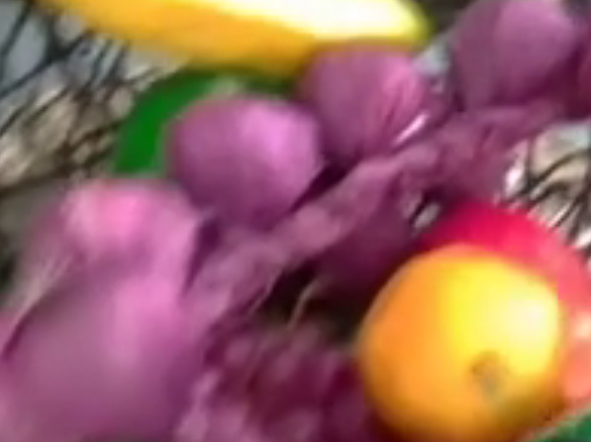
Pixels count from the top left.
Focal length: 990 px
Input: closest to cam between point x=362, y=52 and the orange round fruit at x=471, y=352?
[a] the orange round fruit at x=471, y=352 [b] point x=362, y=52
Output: a
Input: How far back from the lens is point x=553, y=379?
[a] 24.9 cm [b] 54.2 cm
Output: a
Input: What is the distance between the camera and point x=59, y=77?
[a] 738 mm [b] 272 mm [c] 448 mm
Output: c
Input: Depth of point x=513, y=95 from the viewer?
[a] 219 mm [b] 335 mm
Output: b
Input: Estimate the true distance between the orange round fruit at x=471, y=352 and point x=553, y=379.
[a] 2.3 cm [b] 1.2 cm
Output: a
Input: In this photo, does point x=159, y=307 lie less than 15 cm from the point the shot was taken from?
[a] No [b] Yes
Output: a
